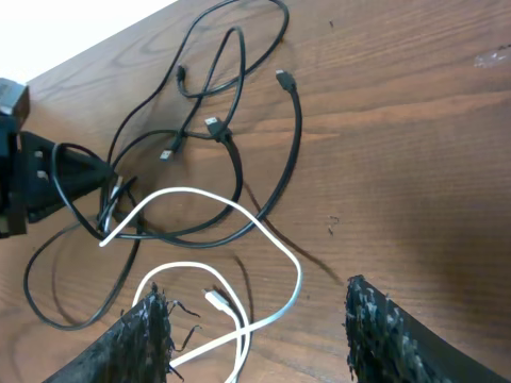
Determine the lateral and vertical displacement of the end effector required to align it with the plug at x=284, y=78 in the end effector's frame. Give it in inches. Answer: 1.4 inches to the right / 1.2 inches up
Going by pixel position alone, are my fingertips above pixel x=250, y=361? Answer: Yes
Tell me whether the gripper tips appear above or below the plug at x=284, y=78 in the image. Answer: Below
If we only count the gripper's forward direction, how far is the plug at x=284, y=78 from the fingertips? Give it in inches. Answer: Approximately 11.1 inches
